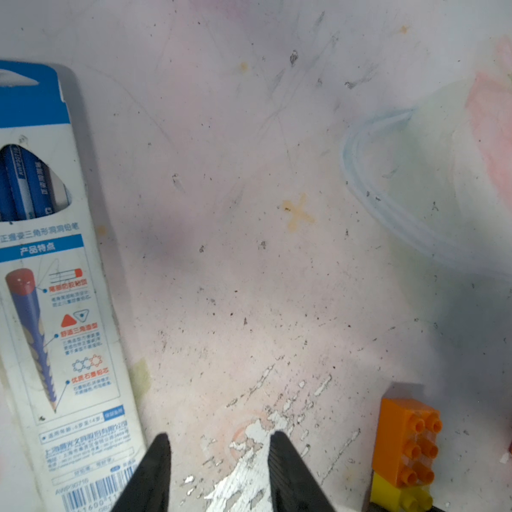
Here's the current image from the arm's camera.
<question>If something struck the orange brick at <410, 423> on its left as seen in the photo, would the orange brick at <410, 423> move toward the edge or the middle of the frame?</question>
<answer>The edge.</answer>
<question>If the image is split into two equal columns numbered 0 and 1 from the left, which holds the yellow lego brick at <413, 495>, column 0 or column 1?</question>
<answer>Column 1.</answer>
